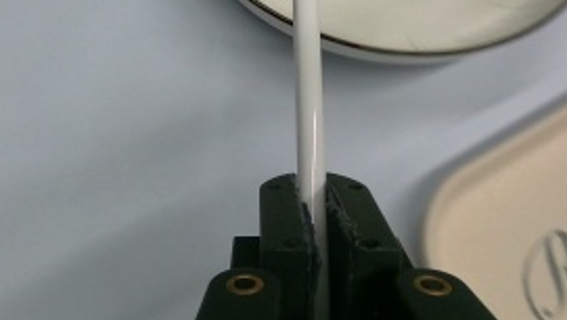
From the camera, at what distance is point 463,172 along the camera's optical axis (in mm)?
173

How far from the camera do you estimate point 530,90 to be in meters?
0.201

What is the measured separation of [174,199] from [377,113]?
8.9 cm

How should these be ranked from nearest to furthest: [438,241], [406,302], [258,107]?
1. [406,302]
2. [438,241]
3. [258,107]

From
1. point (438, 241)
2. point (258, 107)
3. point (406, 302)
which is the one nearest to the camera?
point (406, 302)

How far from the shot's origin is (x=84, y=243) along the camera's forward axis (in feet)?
0.525

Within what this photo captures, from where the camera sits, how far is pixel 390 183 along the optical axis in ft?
0.581

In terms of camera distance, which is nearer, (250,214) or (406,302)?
(406,302)

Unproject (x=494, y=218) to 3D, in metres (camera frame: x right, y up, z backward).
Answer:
(0.080, -0.022, -0.172)

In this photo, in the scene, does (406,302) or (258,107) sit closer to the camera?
(406,302)

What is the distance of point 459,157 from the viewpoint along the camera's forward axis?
0.184 m

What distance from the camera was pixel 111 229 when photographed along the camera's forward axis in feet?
0.534

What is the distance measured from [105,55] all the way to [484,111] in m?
0.162

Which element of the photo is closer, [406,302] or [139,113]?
[406,302]

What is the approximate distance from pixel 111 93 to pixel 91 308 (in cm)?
8.6

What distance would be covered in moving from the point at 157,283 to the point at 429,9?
16.1 cm

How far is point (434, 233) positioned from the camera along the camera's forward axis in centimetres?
16.7

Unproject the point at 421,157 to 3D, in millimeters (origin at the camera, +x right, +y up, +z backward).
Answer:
(55, 1, -183)

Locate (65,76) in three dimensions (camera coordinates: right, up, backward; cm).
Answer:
(-9.1, 3.5, -18.8)

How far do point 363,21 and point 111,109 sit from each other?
112 millimetres

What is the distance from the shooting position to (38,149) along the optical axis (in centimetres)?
17.4

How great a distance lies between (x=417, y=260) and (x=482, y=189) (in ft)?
0.129

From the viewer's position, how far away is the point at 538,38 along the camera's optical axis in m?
0.214
